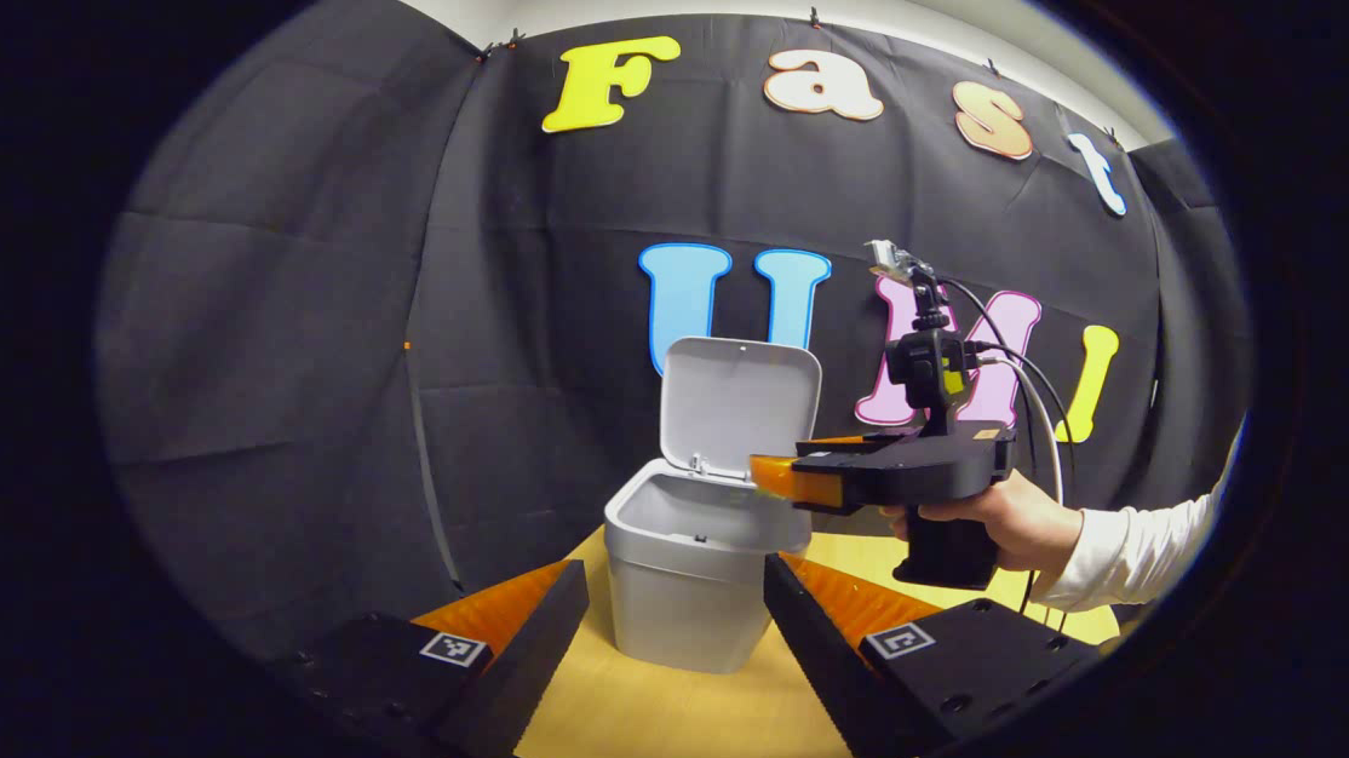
Input: Does the lid have a width smaller than 9 centimeters?
Output: no
Input: To put the lid at the white bin at (696, 529), which way in the frame must it move? Answer with up or down.
Output: down
